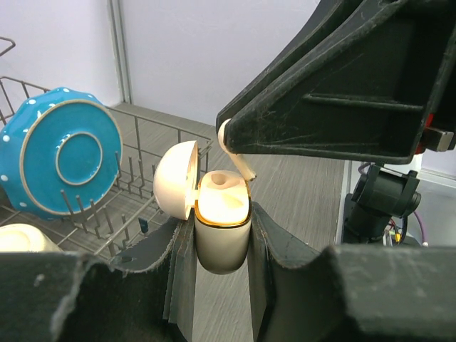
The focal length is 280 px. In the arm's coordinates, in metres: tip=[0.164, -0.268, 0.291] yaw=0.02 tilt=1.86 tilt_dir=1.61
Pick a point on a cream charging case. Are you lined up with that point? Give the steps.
Cream charging case: pixel (221, 201)
Spot straight below the gripper: (222, 206)
Gap right in the image ≈ -0.002 m
Gap up in the image ≈ -0.028 m
Image right, in the arm's axes = (cos(yaw), sin(yaw)) = (cos(0.02), sin(0.02)) = (1.000, 0.020)
Image up, in the arm's axes = (-sin(yaw), cos(yaw)) = (-0.020, 1.000)
Move = gap right * image right + gap up * image up = -0.002 * (1.000, 0.020) + (-0.028) * (-0.020, 1.000) = (-0.001, -0.028) m
Goal = tip + move = (0.164, -0.268) + (-0.001, -0.028) = (0.163, -0.296) m
Length of the move = sqrt((-0.001)^2 + (-0.028)^2) = 0.028 m
Lined up (within 0.02 m)? 0.028 >= 0.02, so no
